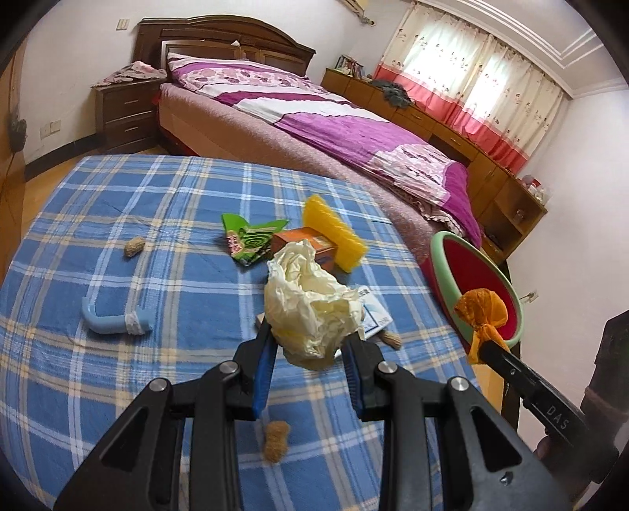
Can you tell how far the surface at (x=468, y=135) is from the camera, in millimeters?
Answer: 2378 millimeters
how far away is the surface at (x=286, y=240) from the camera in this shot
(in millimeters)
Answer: 207 millimeters
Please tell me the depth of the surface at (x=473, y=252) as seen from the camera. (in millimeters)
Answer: 428 millimeters
